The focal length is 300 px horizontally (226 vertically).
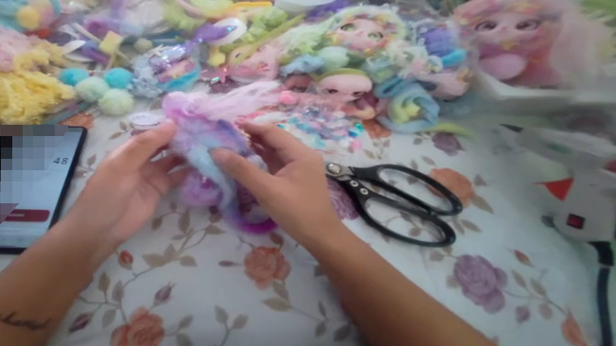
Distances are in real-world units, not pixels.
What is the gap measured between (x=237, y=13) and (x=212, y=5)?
0.036m

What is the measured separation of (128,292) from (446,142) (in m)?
0.397

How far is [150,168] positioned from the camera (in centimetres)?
24.1

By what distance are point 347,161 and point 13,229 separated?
1.098 ft

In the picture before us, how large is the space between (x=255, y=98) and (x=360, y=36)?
21.8 centimetres

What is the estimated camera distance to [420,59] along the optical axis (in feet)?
1.124

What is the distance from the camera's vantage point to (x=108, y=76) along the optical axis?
0.267 metres

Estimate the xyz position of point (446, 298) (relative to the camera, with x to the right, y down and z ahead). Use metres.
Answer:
(0.104, 0.132, 0.335)

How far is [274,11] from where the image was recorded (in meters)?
0.342

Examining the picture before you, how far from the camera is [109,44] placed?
281 millimetres

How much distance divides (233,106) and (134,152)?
0.082 meters

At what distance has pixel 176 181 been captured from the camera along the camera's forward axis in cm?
25.0

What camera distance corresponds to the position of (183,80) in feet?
1.003

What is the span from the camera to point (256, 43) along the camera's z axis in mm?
335

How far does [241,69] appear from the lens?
0.328 meters

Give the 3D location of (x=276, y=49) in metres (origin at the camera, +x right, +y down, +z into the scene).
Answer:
(-0.030, -0.192, 0.333)

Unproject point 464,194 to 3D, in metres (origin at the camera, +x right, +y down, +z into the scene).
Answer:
(0.153, 0.023, 0.398)
